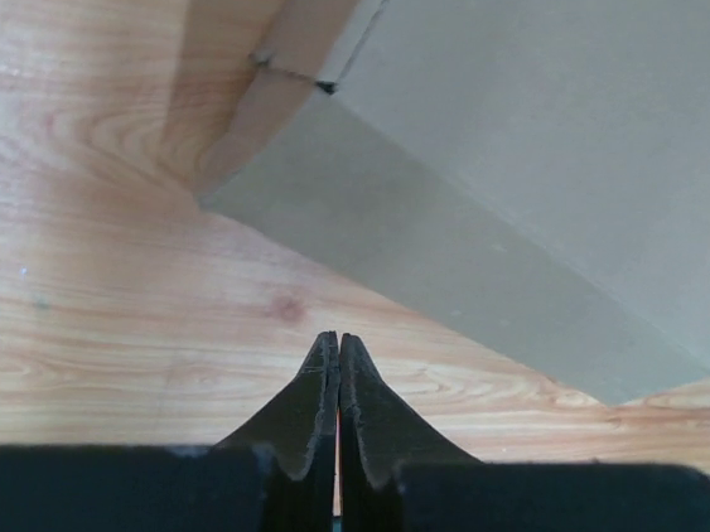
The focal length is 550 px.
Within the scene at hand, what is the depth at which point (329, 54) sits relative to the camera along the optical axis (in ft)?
0.423

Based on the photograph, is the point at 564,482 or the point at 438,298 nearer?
the point at 564,482

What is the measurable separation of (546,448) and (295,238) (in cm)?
24.1

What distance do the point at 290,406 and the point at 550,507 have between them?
0.066 meters

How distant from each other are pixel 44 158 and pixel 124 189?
25 mm

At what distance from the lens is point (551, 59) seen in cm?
15.5

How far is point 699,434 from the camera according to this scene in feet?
1.379

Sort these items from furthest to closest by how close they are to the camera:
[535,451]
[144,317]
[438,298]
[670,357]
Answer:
[535,451] > [670,357] > [438,298] > [144,317]

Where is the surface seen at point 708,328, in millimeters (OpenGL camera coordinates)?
(159, -28, -247)

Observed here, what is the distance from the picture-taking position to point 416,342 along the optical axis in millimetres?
259

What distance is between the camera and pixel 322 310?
0.751 feet

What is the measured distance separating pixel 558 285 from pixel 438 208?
0.066 meters

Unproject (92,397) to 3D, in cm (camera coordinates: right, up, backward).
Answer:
(-9.8, -4.9, -20.0)

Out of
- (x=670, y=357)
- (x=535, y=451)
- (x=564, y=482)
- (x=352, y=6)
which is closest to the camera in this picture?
(x=564, y=482)

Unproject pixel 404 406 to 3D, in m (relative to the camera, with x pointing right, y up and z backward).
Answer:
(0.009, -0.025, -0.096)

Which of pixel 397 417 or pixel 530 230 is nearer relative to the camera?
pixel 397 417

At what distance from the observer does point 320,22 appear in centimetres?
14.2

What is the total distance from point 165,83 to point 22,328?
95 millimetres

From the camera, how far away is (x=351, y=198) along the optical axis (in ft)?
0.546

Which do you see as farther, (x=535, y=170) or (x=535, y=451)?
(x=535, y=451)

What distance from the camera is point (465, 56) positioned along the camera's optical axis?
142 mm

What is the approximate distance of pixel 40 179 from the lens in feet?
0.545

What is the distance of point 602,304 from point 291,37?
15.1cm
